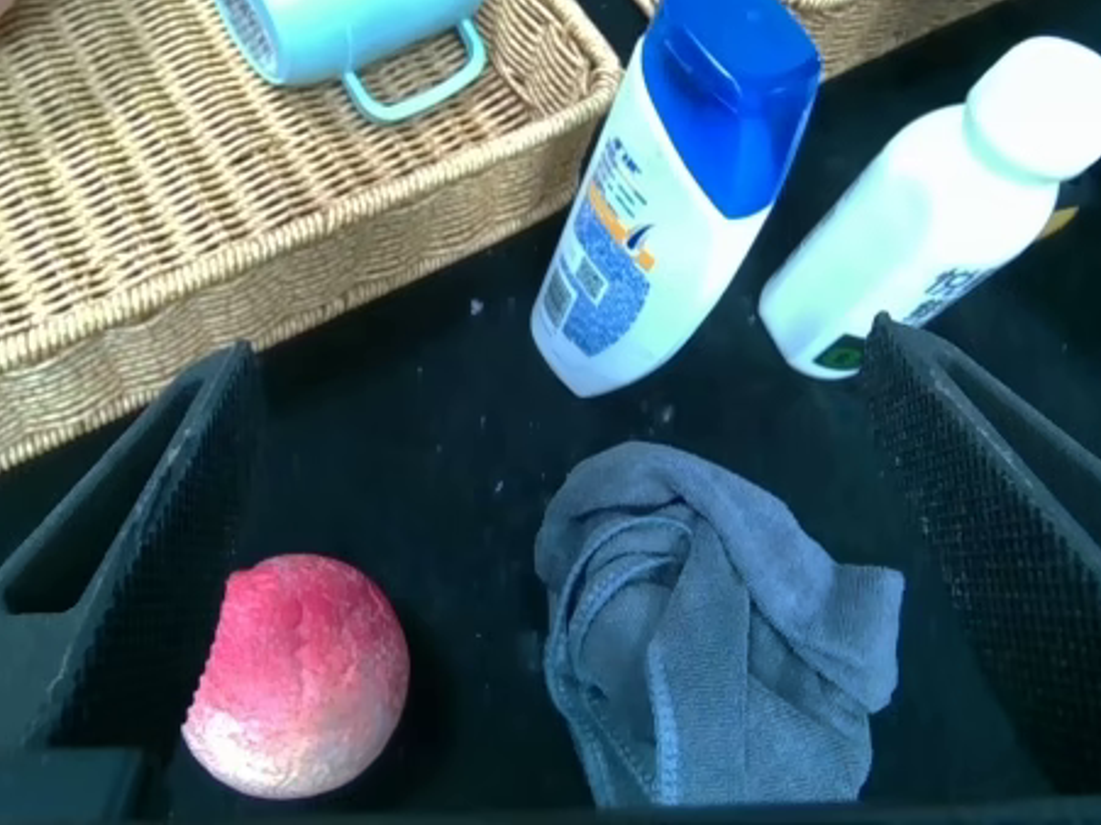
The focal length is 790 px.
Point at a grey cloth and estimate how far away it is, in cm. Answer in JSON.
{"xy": [721, 650], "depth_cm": 22.2}
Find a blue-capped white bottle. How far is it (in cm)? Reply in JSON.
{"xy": [704, 128], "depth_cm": 19.5}
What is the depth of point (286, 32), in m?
0.30
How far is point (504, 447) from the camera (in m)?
0.31
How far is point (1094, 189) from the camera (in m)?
0.42
